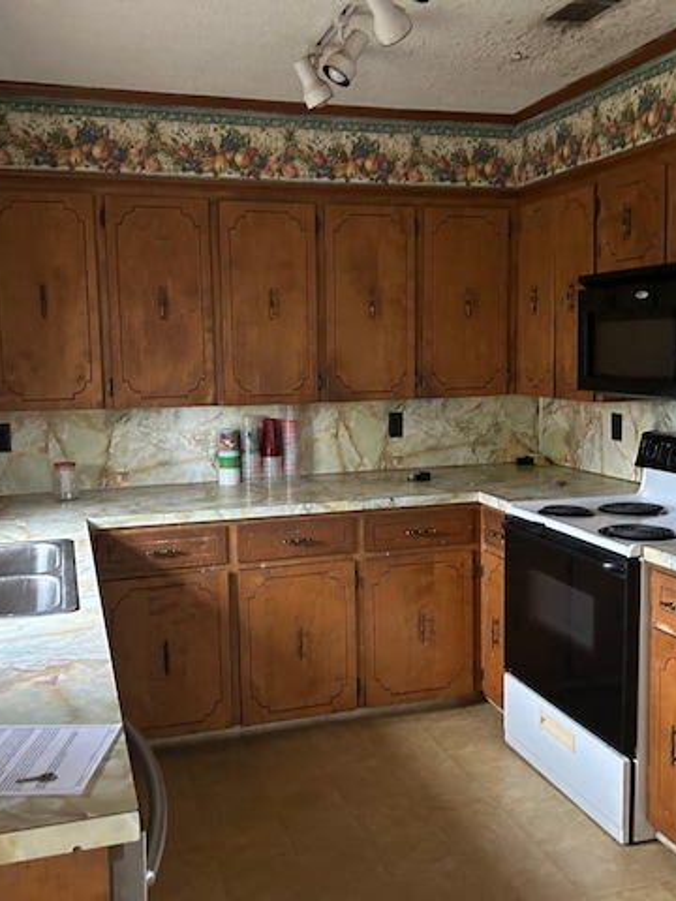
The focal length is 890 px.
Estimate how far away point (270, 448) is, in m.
3.88
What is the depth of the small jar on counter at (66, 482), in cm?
354.3
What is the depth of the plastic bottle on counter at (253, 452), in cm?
386.1
